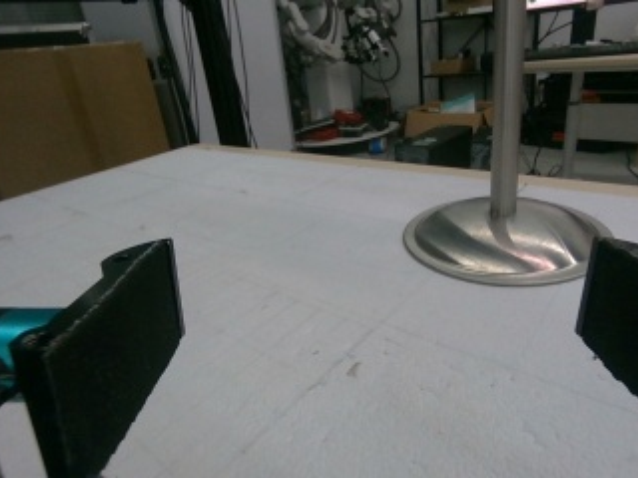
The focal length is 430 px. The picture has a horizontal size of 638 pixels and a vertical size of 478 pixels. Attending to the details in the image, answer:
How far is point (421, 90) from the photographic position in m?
3.53

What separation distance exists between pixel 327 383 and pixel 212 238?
0.22 m

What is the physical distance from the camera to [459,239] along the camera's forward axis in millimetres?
311

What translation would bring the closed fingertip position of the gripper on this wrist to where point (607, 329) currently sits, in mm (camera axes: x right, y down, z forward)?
(44, 11, -30)

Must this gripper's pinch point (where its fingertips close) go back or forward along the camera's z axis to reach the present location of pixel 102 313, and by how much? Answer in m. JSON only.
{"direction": "back", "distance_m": 0.047}

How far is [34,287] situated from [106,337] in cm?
34.9

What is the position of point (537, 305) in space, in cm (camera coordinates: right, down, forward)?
(12.1, 3.7, 23.6)

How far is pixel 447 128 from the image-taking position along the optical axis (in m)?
2.01

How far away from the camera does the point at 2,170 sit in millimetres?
1508

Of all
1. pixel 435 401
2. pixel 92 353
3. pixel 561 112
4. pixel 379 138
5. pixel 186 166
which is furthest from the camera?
pixel 379 138

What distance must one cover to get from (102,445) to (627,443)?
17.7 centimetres

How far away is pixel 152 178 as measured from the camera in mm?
626

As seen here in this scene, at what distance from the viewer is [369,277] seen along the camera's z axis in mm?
290

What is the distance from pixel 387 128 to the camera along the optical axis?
3245mm

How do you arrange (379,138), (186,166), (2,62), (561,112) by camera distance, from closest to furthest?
(186,166)
(2,62)
(561,112)
(379,138)

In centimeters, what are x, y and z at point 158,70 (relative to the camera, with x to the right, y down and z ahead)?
(-74.9, -78.8, 204.3)

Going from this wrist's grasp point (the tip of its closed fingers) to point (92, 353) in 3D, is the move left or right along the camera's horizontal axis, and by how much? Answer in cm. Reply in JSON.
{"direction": "left", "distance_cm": 4.5}

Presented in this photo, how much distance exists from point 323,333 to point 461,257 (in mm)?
112

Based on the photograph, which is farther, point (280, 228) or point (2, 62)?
point (2, 62)

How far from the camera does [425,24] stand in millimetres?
3456

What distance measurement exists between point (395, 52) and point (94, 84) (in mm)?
2509

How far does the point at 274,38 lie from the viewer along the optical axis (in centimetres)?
261.2

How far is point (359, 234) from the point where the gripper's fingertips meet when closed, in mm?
243

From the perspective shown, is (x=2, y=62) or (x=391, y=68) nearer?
(x=2, y=62)

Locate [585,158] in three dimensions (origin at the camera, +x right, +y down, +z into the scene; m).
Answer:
(1.493, -0.453, 2.369)

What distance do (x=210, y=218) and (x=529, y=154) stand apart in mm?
2515
